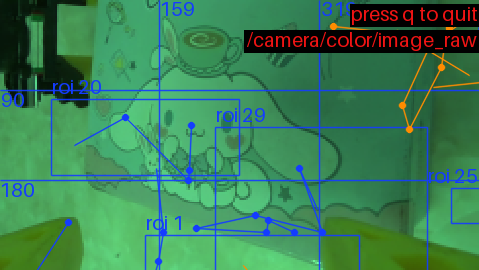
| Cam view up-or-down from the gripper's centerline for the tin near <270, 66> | Up. |
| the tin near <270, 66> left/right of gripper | Right. |
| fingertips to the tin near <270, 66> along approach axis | 6 cm. |
